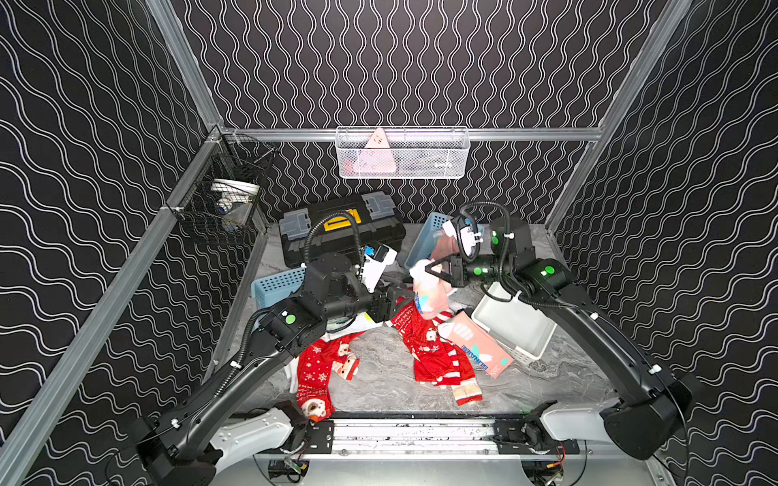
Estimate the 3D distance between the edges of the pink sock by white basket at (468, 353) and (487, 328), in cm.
9.6
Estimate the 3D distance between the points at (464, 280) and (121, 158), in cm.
73.1
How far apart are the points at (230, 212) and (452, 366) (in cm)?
75.5
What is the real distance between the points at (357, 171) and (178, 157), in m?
0.47
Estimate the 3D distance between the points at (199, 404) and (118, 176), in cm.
50.0
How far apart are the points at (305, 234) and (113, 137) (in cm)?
49.1
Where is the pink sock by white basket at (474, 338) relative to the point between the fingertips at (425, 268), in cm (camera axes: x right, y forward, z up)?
16.1, 17.4, -20.7
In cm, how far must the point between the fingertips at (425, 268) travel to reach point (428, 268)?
1.1
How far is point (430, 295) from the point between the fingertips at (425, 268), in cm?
7.2
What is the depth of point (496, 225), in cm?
56.0
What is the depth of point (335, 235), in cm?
97.1
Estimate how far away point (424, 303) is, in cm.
74.1
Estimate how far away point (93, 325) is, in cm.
53.1
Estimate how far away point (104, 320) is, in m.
0.54
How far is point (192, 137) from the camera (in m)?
0.84
